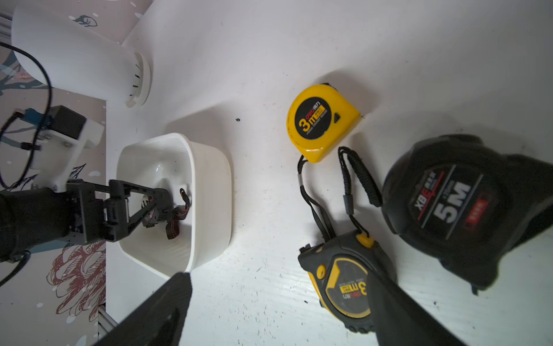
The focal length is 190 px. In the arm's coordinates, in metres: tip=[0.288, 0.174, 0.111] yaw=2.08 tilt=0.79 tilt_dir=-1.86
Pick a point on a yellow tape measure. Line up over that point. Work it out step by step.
Yellow tape measure: pixel (323, 117)
Spot straight below the gripper: (330, 245)
Offset right in the image ≈ -0.006 m
Offset up in the image ≈ 0.100 m
Image right, in the arm's axes = (cos(yaw), sin(yaw)) = (cos(2.08), sin(2.08)) = (-0.487, 0.873)
Image up, in the arm's axes = (-sin(yaw), cos(yaw)) = (-0.873, -0.487)
Move = offset right × image right + offset up × image up = -0.006 × (-0.487, 0.873) + 0.100 × (-0.873, -0.487) = (-0.084, -0.054) m
Target = tip + move = (0.288, 0.174) + (-0.084, -0.054) = (0.204, 0.120) m
Distance to move = √((-0.084)² + (-0.054)²) = 0.100 m
Lined up to begin with (within 0.02 m)? 0.100 ≥ 0.02, so no
